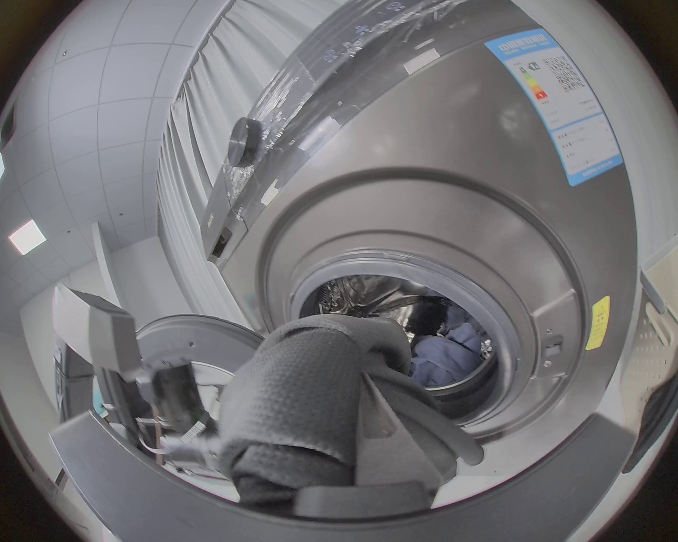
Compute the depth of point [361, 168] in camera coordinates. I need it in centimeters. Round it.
14 cm.
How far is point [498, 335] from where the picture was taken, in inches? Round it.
5 in.
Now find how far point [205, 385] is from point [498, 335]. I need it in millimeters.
442 mm.
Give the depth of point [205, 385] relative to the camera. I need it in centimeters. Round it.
26 cm.
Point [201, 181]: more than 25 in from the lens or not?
Yes.
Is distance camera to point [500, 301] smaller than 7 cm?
No.
